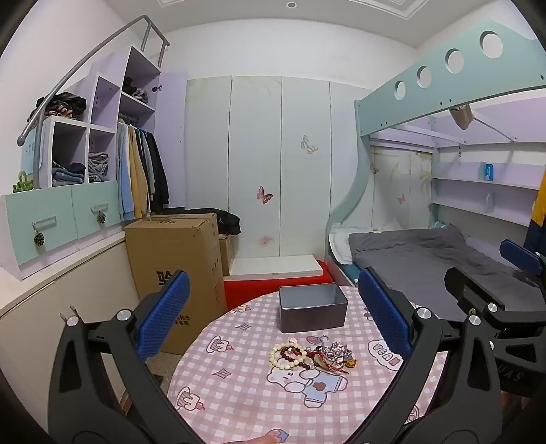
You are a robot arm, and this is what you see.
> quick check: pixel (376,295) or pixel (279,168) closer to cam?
Pixel (376,295)
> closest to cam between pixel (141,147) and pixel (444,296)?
Pixel (444,296)
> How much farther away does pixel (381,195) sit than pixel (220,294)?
52.0 centimetres
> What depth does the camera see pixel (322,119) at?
152.6 centimetres
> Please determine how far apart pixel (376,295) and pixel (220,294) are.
118.2 centimetres
